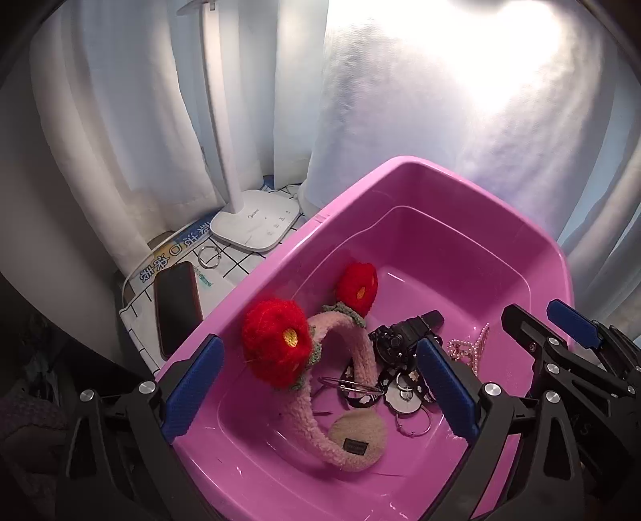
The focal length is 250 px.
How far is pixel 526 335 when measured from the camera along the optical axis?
0.318ft

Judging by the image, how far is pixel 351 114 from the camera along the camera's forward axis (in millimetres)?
236

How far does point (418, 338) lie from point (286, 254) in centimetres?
18.1

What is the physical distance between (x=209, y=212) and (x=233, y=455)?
41.1 centimetres

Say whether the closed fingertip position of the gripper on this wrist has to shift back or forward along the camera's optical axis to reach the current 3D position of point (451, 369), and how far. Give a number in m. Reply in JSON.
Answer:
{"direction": "back", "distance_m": 0.052}

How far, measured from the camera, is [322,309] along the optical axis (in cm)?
25.1

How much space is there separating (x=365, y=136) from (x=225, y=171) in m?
0.23

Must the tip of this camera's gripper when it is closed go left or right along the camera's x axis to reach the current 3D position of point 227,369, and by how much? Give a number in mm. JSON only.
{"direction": "left", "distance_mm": 62}

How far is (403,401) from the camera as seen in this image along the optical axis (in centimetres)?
25.4

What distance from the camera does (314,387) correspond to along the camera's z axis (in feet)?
0.90

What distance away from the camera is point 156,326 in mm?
304

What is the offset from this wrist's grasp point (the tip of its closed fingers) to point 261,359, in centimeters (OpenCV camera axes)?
(-3.5, 1.9, 0.4)

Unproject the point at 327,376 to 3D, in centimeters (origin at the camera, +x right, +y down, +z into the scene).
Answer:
(0.8, 13.4, 28.1)

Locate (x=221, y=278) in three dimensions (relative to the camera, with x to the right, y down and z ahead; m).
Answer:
(-0.156, 0.017, 0.366)

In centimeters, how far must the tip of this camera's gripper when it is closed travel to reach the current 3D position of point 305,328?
2.1

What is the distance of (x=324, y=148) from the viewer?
280 mm

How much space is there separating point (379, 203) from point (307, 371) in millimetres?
179

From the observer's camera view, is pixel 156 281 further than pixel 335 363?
Yes

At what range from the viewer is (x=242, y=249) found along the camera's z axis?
399mm

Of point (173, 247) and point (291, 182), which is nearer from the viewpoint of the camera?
point (173, 247)

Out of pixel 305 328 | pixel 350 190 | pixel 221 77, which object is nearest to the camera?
pixel 305 328

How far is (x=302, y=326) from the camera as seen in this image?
147 millimetres

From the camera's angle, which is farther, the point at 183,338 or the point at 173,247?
the point at 173,247

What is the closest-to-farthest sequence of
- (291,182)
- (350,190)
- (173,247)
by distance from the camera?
(350,190)
(173,247)
(291,182)

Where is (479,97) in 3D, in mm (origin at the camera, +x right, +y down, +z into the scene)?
(185, -198, 189)

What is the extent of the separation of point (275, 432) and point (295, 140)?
1.491 ft

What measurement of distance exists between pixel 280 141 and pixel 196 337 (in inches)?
15.31
